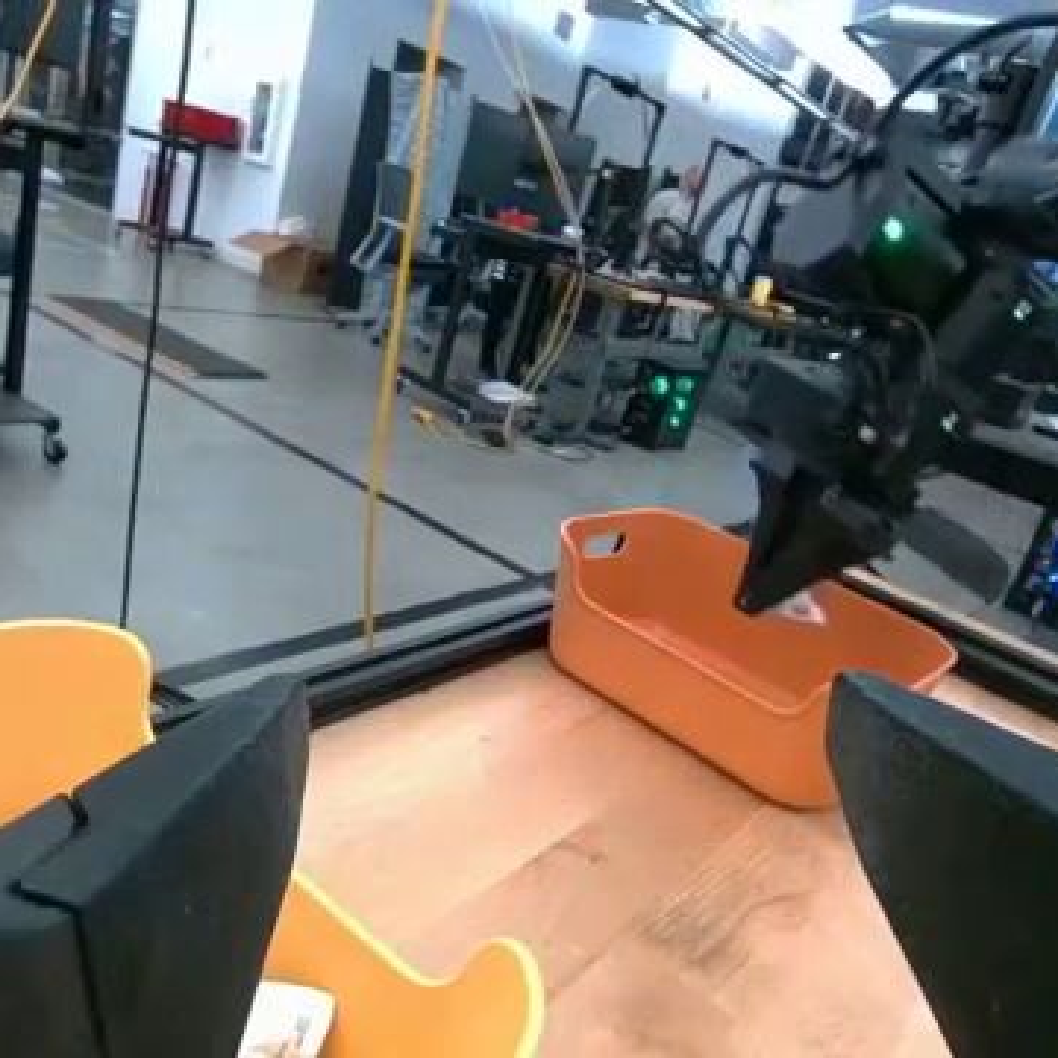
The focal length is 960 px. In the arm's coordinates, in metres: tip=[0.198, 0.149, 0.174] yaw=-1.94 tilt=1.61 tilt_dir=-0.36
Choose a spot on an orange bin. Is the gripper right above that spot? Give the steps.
Orange bin: at (756, 730)
Spot straight below the gripper: below the image
Offset right in the image ≈ 0.161 m
Offset up in the image ≈ 0.308 m
Image right, in the arm's axes = (cos(yaw), sin(yaw)) = (cos(-1.94), sin(-1.94)) = (-0.361, -0.933)
Image up, in the arm's axes = (-sin(yaw), cos(yaw)) = (0.933, -0.361)
Move = offset right × image right + offset up × image up = 0.161 × (-0.361, -0.933) + 0.308 × (0.933, -0.361) = (0.229, -0.261) m
Target = tip + move = (0.198, 0.149) + (0.229, -0.261) = (0.427, -0.112) m
Length of the move = √(0.229² + (-0.261)²) = 0.347 m
Lined up (within 0.02 m)? 0.347 ≥ 0.02, so no
